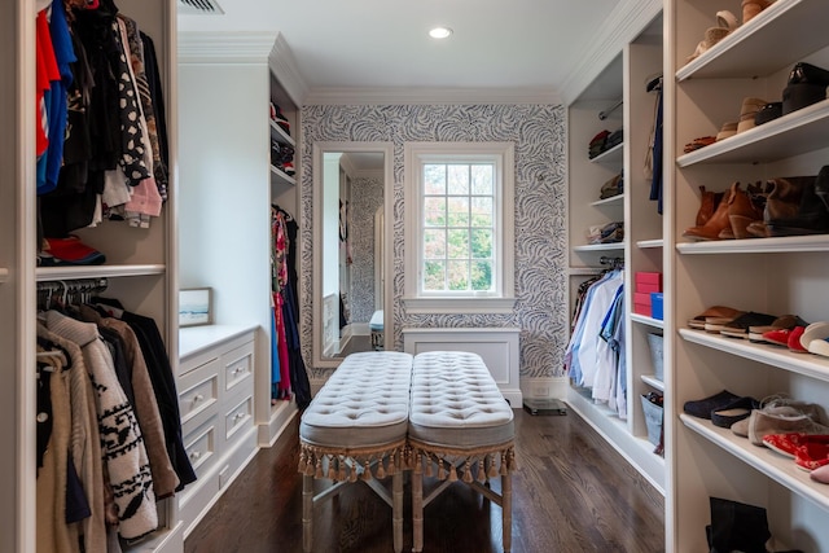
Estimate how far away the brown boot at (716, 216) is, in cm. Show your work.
Edge pixels: (735, 184), (684, 236)
Real span ≈ 25.3 cm
Span in pixels = sqrt((735 - 684)^2 + (236 - 184)^2) = 73 px
Focal length ≈ 460 px
Depth = focal length * real span / span in pixels = 460 * 25.3 / 73 = 159.4 cm
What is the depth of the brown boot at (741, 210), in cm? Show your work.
Edge pixels: (738, 182), (738, 239)
Real span ≈ 19.0 cm
Span in pixels = 239 - 182 = 57 px
Depth = focal length * real span / span in pixels = 460 * 19.0 / 57 = 153.3 cm
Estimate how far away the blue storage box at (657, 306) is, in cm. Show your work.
Edge pixels: (657, 292), (657, 320)
Real span ≈ 14.6 cm
Span in pixels = 320 - 292 = 28 px
Depth = focal length * real span / span in pixels = 460 * 14.6 / 28 = 239.9 cm
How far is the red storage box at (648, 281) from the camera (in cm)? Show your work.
Edge pixels: (634, 282), (662, 282)
Real span ≈ 15.4 cm
Span in pixels = 662 - 634 = 28 px
Depth = focal length * real span / span in pixels = 460 * 15.4 / 28 = 253.0 cm
